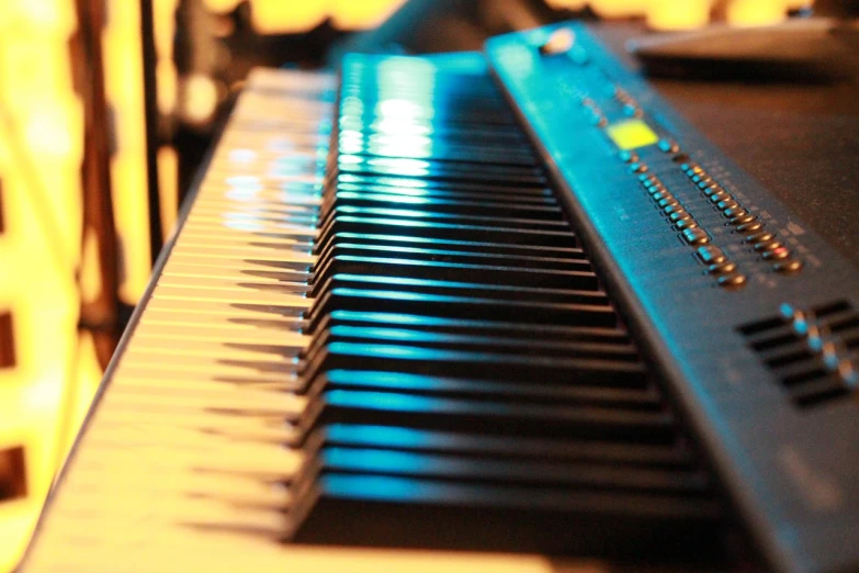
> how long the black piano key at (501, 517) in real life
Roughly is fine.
around 103 mm
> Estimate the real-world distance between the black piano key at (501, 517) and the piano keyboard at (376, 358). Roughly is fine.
around 66 mm
